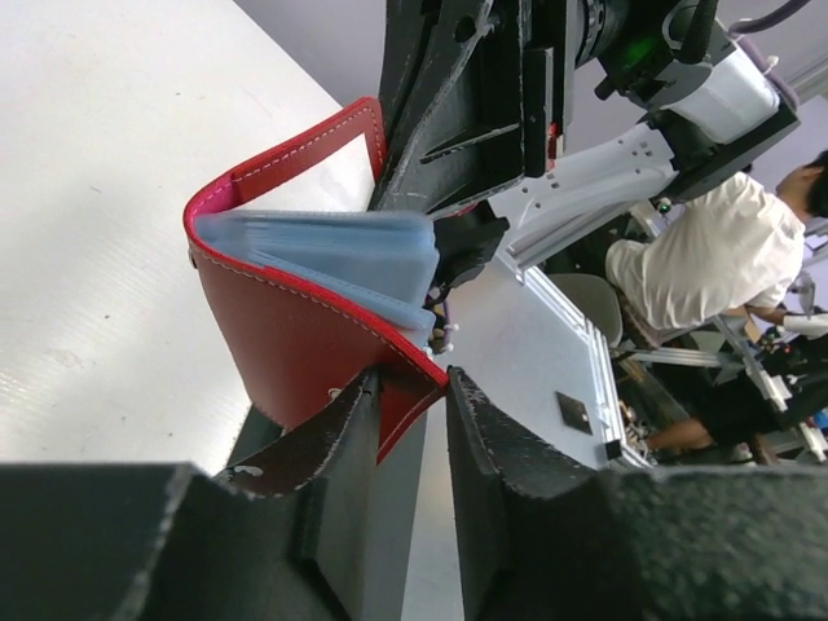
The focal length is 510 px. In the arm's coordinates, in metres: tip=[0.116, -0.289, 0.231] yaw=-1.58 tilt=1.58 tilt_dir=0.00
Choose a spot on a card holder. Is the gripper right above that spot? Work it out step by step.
Card holder: pixel (300, 339)
Going straight down, the gripper lands at: (113, 538)
Offset right in the image: about -0.032 m (measured in the arm's xy plane; from this camera angle, the point appears right of the landing spot)
Offset up in the image: about 0.002 m
Image right, in the arm's axes = (cos(yaw), sin(yaw)) = (cos(-1.58), sin(-1.58)) = (-0.009, -1.000)
Image up, in the arm's axes = (-sin(yaw), cos(yaw)) = (1.000, -0.009)
Move = offset right * image right + offset up * image up = -0.032 * (-0.009, -1.000) + 0.002 * (1.000, -0.009) = (0.002, 0.032) m
New position = tip + move = (0.116, -0.289) + (0.002, 0.032) = (0.118, -0.257) m
Length of the move = sqrt(0.002^2 + 0.032^2) = 0.032 m
Lined up (within 0.02 m)? 0.032 >= 0.02, so no
